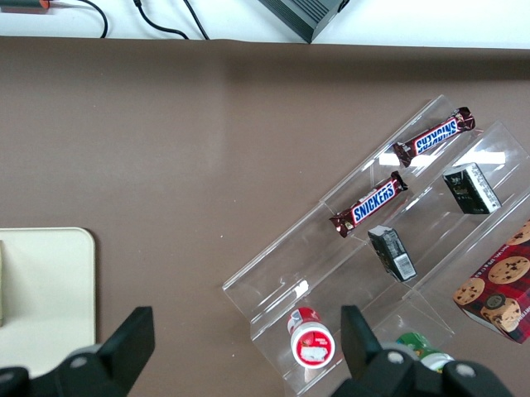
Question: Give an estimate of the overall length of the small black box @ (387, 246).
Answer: 8.2 centimeters.

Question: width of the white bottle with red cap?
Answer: 4.8 centimeters.

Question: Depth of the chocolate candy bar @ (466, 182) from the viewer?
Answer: 44.9 centimeters.

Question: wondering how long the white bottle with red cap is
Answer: 7.6 centimeters.

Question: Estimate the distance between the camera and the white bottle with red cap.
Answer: 38.9 centimeters.

